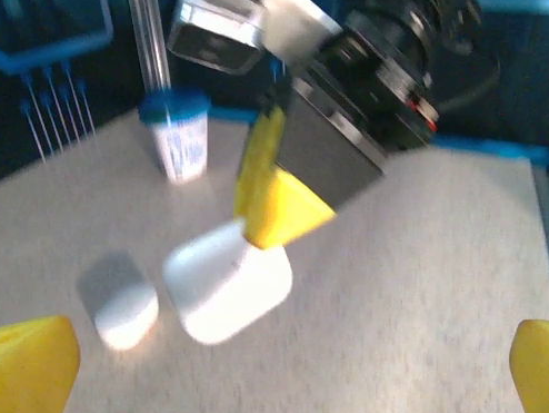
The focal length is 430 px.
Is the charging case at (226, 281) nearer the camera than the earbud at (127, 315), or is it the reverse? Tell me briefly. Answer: the charging case
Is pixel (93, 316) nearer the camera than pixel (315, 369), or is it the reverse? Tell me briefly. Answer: pixel (315, 369)
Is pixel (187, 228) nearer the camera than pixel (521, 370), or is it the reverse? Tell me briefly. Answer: pixel (521, 370)
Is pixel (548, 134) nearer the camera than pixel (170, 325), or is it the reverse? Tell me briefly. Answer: pixel (170, 325)
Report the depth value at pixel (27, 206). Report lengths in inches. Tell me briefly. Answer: The depth is 22.3 in.
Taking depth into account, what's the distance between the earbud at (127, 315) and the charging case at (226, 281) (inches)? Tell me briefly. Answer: Looks like 8.4 in.
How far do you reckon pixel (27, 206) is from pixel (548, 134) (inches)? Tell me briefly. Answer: Straight line: 29.6 in.
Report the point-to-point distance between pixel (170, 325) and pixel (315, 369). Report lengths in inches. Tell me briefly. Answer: Somewhere around 5.2 in.
